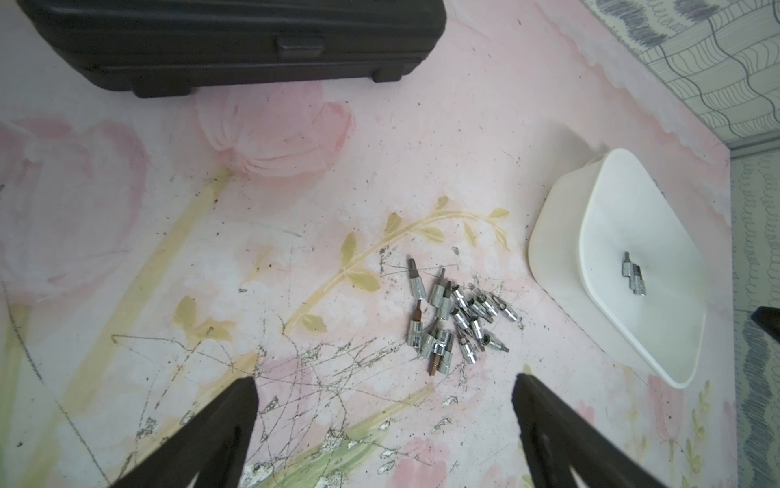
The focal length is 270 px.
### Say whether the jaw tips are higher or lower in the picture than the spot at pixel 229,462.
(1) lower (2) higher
2

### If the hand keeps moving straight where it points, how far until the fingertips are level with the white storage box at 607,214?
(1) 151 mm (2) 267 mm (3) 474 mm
2

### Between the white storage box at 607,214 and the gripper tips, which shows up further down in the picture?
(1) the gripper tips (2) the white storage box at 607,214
1

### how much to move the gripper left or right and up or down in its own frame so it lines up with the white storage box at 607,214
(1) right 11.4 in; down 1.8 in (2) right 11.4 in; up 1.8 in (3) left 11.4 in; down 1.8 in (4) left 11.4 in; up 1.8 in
1

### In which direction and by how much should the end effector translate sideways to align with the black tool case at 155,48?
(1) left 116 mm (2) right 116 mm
1

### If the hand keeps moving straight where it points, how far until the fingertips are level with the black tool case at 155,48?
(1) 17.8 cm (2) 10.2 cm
2

